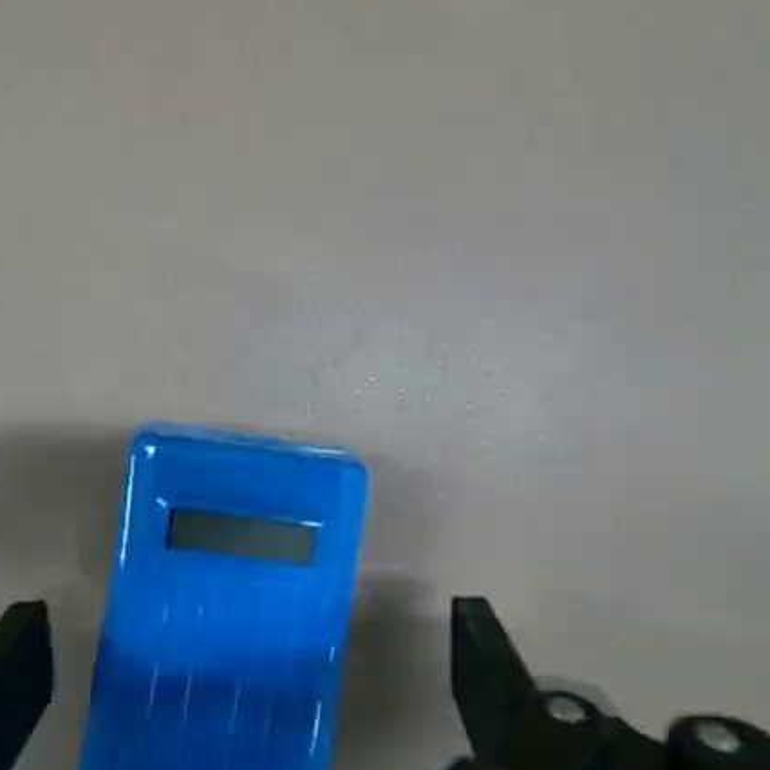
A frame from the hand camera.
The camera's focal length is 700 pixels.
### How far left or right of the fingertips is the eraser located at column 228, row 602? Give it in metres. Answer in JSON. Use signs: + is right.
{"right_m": -0.005}

